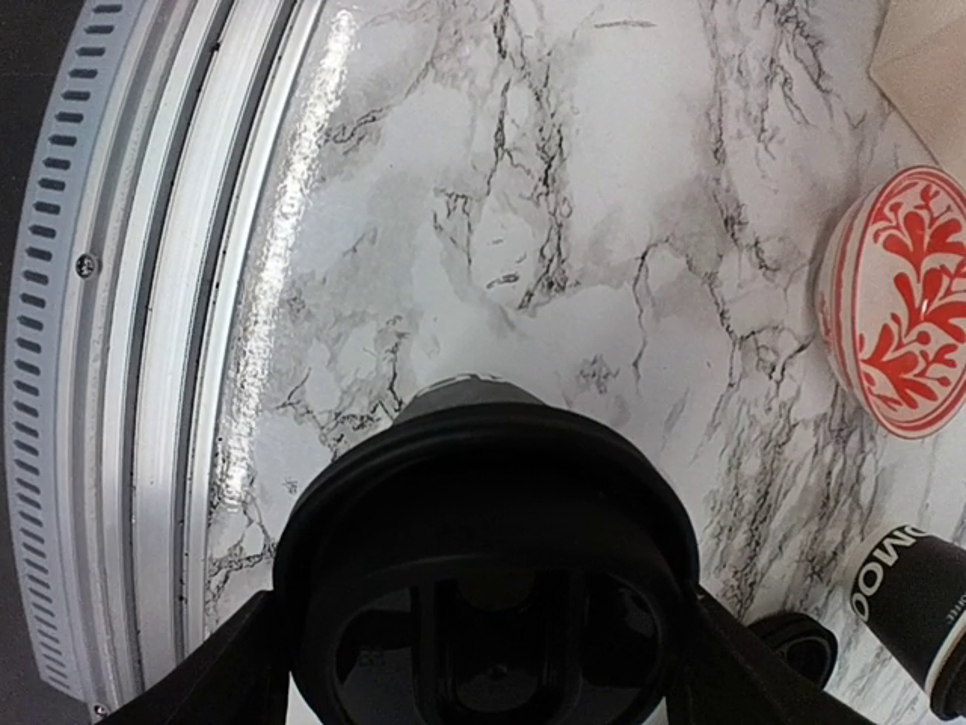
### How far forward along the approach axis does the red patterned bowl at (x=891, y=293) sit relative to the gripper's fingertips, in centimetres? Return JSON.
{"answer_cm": 13.0}

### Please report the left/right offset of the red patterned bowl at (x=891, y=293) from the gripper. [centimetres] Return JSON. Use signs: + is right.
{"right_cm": 20.9}

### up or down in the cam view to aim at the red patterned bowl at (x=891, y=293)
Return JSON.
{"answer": "up"}

